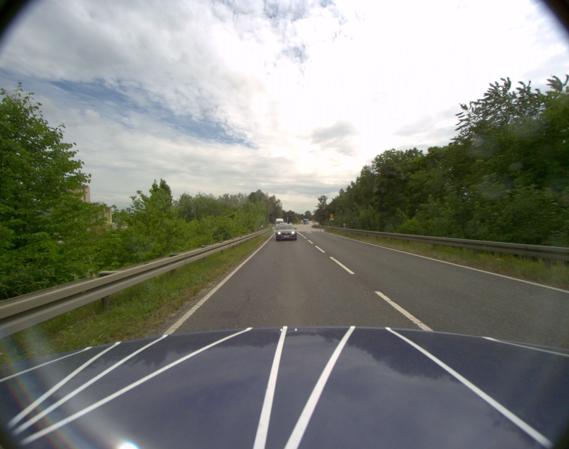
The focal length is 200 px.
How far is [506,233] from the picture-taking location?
26.2ft

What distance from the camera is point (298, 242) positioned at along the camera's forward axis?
54.8ft

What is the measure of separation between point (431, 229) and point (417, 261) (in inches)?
154

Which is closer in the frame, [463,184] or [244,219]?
[463,184]

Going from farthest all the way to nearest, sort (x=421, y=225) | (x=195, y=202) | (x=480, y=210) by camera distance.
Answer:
(x=195, y=202)
(x=421, y=225)
(x=480, y=210)

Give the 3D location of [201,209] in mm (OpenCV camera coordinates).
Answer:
(-9719, -2028, 22996)

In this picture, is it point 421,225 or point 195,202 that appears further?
point 195,202

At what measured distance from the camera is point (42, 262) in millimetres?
3684

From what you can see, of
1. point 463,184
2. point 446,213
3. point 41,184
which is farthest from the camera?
point 463,184

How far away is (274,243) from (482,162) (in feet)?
49.4

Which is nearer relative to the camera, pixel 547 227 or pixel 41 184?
pixel 41 184

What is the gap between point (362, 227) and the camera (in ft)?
72.9

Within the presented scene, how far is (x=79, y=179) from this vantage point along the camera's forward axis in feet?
16.0

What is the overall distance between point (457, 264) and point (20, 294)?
10.9 meters

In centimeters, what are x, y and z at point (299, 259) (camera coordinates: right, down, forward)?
(65, 149, 911)

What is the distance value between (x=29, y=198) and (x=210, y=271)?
4.36 m

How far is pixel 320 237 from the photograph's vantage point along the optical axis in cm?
2106

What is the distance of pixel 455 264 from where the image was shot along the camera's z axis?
6.98m

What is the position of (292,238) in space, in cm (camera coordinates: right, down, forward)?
(60, 106, 1830)

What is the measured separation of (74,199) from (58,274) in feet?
8.42

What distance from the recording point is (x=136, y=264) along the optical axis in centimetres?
737

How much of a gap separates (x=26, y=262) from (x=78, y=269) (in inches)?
28.9

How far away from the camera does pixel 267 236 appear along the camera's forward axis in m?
21.8
